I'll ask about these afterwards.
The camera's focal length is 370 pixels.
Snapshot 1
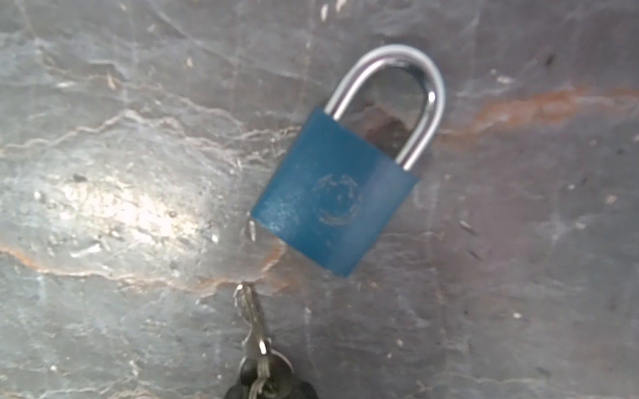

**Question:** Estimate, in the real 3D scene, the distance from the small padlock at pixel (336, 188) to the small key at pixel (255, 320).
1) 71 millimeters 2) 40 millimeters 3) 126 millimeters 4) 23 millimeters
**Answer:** 2

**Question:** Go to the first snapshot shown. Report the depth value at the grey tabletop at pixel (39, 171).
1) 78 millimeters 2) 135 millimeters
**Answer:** 1

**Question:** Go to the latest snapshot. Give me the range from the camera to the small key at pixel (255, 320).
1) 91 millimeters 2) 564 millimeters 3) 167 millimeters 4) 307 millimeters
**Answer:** 1

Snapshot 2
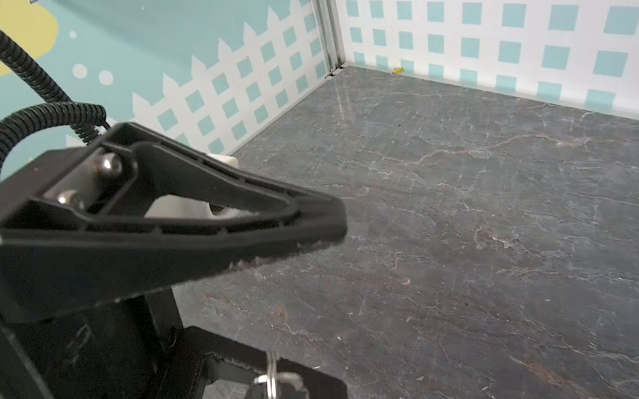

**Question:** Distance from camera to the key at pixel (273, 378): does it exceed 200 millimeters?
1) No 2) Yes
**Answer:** 1

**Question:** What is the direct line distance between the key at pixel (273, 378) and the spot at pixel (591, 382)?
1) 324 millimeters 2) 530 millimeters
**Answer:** 1

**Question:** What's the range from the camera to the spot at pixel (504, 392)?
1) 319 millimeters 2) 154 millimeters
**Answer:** 1

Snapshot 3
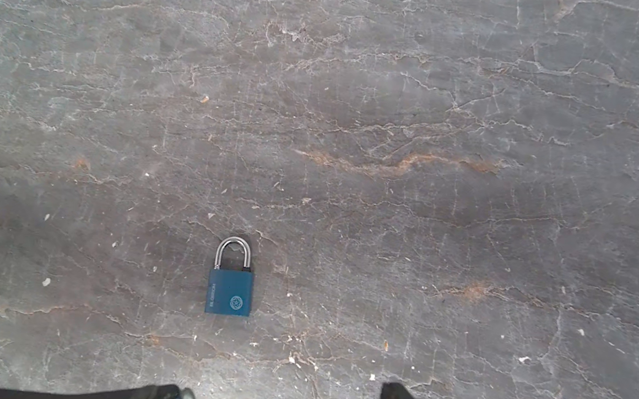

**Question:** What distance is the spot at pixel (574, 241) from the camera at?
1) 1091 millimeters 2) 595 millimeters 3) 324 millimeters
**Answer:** 3

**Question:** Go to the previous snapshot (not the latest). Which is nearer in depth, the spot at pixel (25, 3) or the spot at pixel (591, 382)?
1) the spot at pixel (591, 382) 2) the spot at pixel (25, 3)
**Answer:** 1

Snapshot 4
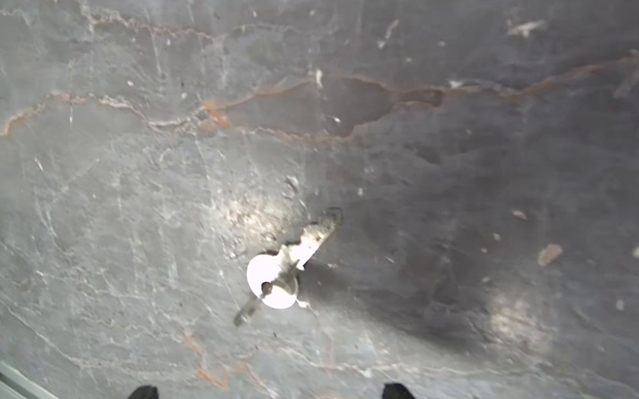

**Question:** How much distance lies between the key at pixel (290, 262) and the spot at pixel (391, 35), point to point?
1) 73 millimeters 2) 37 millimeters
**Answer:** 1

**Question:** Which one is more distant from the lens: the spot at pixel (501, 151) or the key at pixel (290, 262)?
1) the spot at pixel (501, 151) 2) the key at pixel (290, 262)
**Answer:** 2

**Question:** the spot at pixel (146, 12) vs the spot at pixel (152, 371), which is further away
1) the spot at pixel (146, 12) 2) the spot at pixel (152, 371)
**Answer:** 2

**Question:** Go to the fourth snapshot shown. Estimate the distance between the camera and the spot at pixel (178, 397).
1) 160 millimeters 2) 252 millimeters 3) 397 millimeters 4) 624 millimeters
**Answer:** 1

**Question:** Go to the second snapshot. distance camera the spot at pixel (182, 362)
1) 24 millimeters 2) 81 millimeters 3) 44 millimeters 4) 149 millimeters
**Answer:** 4

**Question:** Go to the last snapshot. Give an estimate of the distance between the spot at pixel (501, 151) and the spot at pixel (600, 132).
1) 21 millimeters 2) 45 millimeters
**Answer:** 1

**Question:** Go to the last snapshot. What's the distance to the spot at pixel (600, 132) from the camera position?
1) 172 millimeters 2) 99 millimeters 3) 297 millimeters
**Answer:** 2

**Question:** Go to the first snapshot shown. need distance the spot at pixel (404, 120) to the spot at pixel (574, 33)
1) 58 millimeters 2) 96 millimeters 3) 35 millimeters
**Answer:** 3

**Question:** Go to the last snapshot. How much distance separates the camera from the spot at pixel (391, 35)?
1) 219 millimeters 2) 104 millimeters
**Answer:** 2

